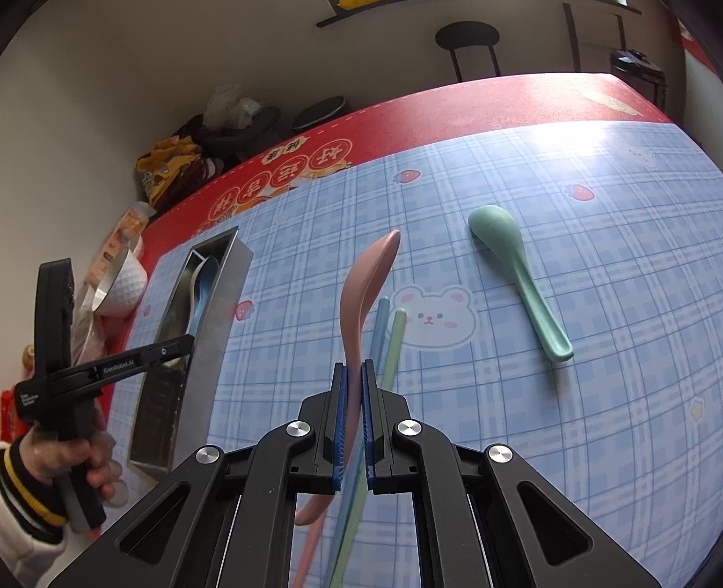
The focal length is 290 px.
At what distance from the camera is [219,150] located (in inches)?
33.71

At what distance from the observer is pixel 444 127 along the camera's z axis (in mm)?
322

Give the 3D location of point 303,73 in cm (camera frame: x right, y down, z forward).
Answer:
(-22.1, -88.2, 89.0)

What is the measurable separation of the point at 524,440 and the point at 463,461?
9.9 centimetres

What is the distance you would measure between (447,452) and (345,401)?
0.132 ft

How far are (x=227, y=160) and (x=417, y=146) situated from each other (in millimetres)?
872

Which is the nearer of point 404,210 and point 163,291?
point 404,210

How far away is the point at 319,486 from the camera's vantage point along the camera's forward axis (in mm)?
61

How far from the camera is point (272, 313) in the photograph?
26.3 cm

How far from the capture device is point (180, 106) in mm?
926

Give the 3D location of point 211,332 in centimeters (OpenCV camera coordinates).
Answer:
(-14.2, 3.6, 24.8)

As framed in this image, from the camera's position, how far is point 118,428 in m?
0.279

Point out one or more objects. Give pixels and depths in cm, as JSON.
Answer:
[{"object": "green spoon", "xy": [517, 279], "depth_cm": 17.8}, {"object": "tray", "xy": [217, 321], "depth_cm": 25.7}, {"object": "pink spoon", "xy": [365, 283], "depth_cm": 12.6}]

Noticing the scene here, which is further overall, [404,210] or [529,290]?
[404,210]

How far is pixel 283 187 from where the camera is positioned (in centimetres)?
39.2

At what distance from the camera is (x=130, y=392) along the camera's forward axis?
0.999ft

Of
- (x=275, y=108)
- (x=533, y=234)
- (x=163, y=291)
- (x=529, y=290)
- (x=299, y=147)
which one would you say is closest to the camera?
(x=529, y=290)

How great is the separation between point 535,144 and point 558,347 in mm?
238
